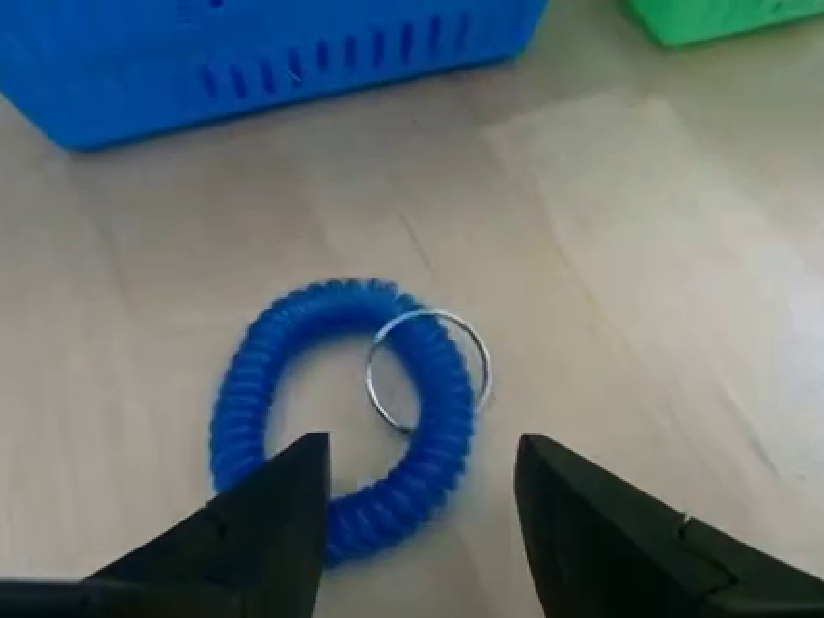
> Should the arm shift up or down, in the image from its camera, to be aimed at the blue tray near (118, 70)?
Up
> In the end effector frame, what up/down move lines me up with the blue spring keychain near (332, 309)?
Up: 2.0cm
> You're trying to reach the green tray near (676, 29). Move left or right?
Right
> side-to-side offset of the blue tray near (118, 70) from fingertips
Left: 6.4cm
